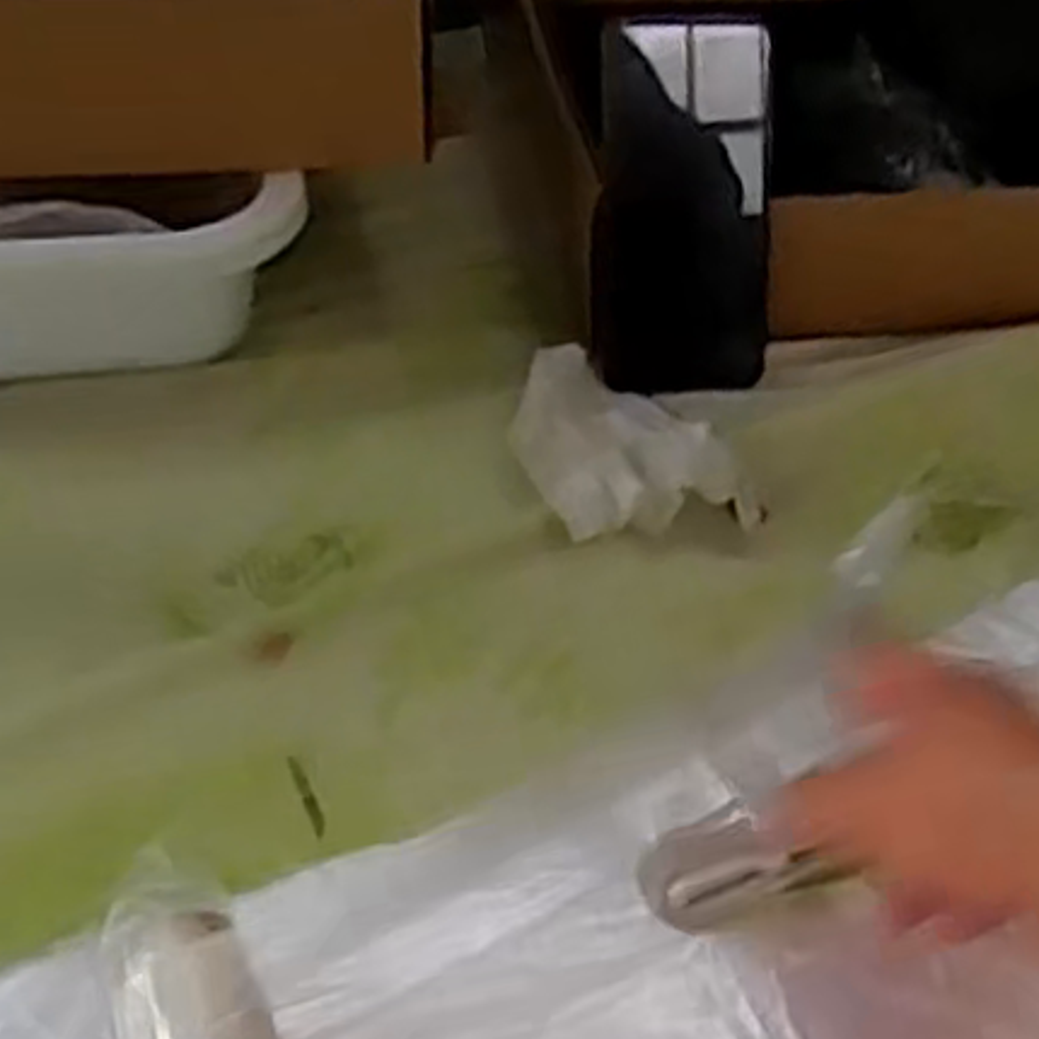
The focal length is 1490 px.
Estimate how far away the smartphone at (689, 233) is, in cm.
69.8
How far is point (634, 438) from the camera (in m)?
0.64
